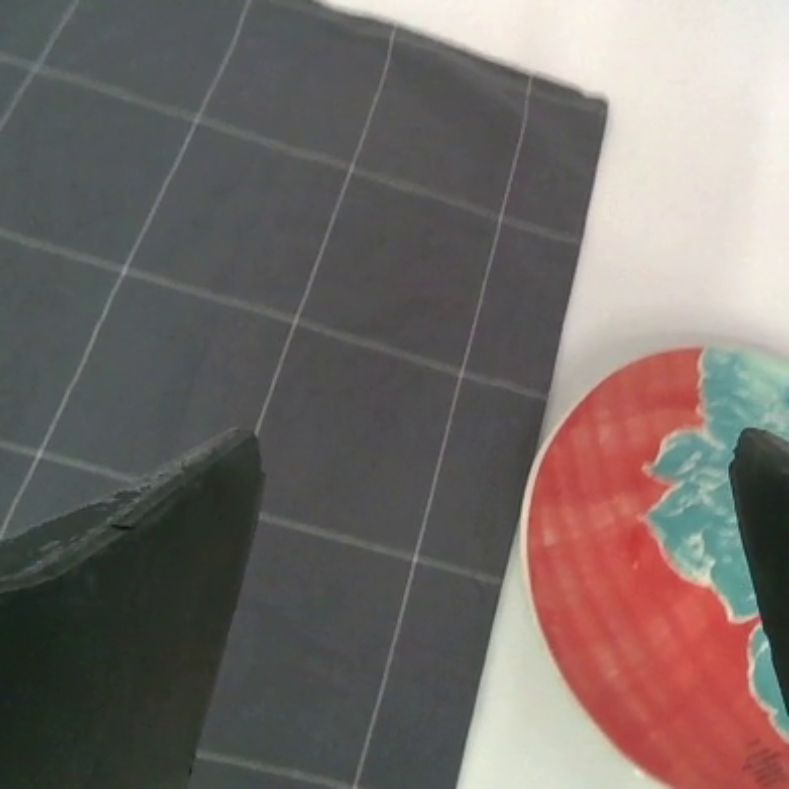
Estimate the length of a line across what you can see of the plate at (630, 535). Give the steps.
True span ≈ 20.6 cm
Edge pixels: (628, 757), (771, 358)
Apparent span = √((771 - 628)² + (757 - 358)²) = 424 px
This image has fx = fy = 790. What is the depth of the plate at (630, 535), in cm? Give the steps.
Distance from the camera = focal length · true span / apparent span = 790 · 20.6 / 424 = 38.4 cm
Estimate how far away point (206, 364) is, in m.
0.37
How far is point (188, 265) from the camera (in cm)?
38.8
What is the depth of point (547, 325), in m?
0.42
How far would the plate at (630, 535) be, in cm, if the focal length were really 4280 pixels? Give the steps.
Distance from the camera = focal length · true span / apparent span = 4280 · 20.6 / 424 = 207.9 cm
